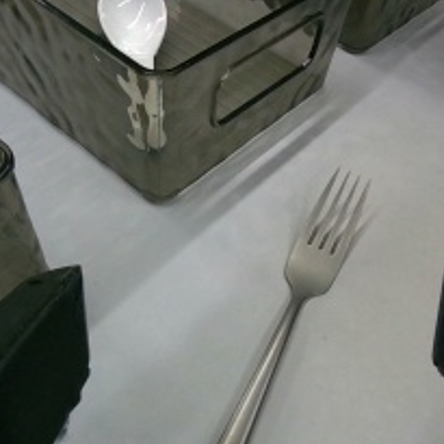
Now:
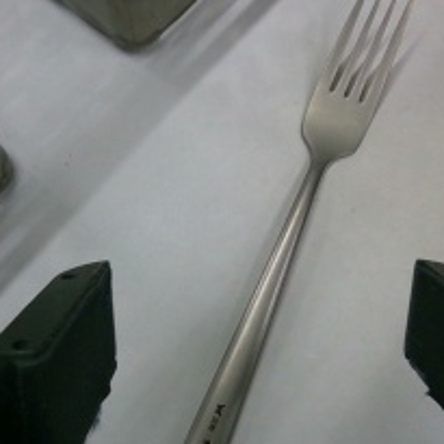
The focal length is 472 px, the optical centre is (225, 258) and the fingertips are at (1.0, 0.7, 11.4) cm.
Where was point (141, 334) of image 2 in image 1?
[143, 430]
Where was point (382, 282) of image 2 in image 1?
[348, 398]
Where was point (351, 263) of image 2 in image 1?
[323, 380]
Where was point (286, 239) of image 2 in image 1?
[270, 357]
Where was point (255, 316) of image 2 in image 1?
[240, 421]
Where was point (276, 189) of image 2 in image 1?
[262, 316]
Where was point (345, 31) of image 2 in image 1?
[320, 202]
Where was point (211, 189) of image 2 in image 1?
[210, 312]
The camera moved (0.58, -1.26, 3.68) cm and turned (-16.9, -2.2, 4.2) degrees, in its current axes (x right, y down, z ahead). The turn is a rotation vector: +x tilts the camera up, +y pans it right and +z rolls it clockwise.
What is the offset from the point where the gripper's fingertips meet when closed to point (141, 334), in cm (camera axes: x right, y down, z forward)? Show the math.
In image 1: (143, 430)
Lens distortion: small
With the camera's turn undone = (143, 430) rotated by (16.9, 2.2, -4.2) degrees = (173, 288)
Parallax in y = 288 - 334 = -46 px
Pixels from centre = 288 - 258 = 30 px
Depth = (focal length * move down - pixels from centre * move ahead) / parallax = (472 * (-1.26) - 30 * 3.68) / (-46) = (-594.72 - 110.4) / (-46) = -705.12 / (-46) = 15.3 cm
Right of the camera = (x - centre x) * depth / focal length = (141 - 225) * 15.3 / 472 = -2.7 cm
Down from the camera = (y - centre y) * depth / focal length = (334 - 258) * 15.3 / 472 = 2.5 cm
From the fingertips = (right, down, depth) - fingertips = (-2.7, 2.5, 15.3) - (1.0, 0.7, 11.4) = (-3.7, 1.8, 3.9) cm
Between the fingers? no
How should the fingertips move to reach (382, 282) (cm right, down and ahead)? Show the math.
In image 1: (348, 398)
Lens distortion: small
With the camera's turn undone = (348, 398) rotated by (16.9, 2.2, -4.2) degrees = (367, 246)
Parallax in y = 246 - 282 = -36 px
Pixels from centre = 246 - 258 = -12 px
Depth = (focal length * move down - pixels from centre * move ahead) / parallax = (472 * (-1.26) - (-12) * 3.68) / (-36) = (-594.72 - (-44.16)) / (-36) = -550.56 / (-36) = 15.3 cm
Right of the camera = (x - centre x) * depth / focal length = (382 - 225) * 15.3 / 472 = 5.1 cm
Down from the camera = (y - centre y) * depth / focal length = (282 - 258) * 15.3 / 472 = 0.8 cm
From the fingertips = (right, down, depth) - fingertips = (5.1, 0.8, 15.3) - (1.0, 0.7, 11.4) = (4.1, 0.1, 3.9) cm
Between the fingers? no
